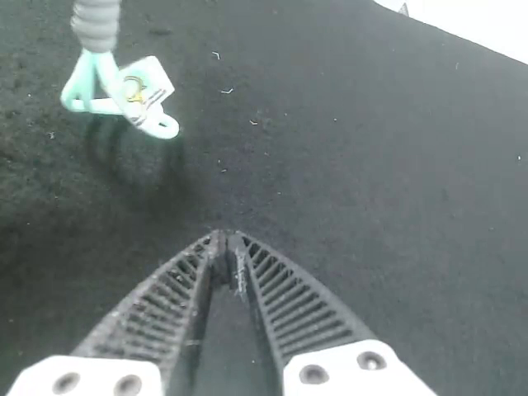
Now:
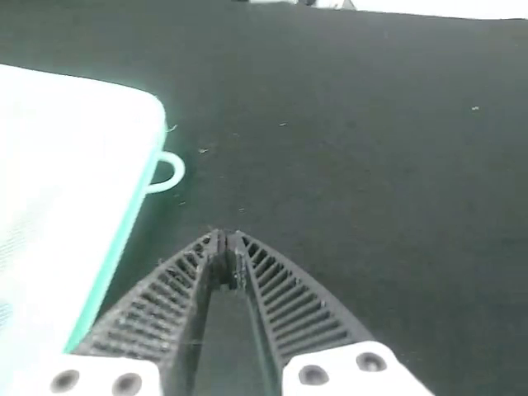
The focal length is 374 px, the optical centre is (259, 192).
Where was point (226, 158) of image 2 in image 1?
[275, 135]
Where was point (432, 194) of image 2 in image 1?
[463, 232]
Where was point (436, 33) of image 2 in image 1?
[500, 75]
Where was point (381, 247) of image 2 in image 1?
[405, 269]
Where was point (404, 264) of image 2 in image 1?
[423, 292]
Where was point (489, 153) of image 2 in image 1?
[523, 208]
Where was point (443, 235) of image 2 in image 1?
[464, 275]
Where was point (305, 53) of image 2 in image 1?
[373, 53]
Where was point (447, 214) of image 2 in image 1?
[472, 256]
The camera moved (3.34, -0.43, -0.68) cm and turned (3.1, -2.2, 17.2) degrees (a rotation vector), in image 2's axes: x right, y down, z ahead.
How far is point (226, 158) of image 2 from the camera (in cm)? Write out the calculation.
In image 1: (275, 135)
Lens distortion: small
Corrected for the turn = (275, 135) rotated by (-3.1, 2.2, -17.2) degrees = (275, 151)
Parallax in x = 275 − 226 = 49 px
Pixels from centre = 275 − 259 = 16 px
Depth = (focal length × move right − pixels from centre × move ahead) / parallax = (374 × 3.34 − 16 × (-0.68)) / 49 = (1249.16 − (-10.88)) / 49 = 1260.04 / 49 = 25.7 cm
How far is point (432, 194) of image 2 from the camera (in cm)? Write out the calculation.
In image 1: (463, 232)
Lens distortion: small
Corrected for the turn = (463, 232) rotated by (-3.1, 2.2, -17.2) degrees = (488, 187)
Parallax in x = 488 − 432 = 56 px
Pixels from centre = 488 − 259 = 229 px
Depth = (focal length × move right − pixels from centre × move ahead) / parallax = (374 × 3.34 − 229 × (-0.68)) / 56 = (1249.16 − (-155.72)) / 56 = 1404.88 / 56 = 25.1 cm
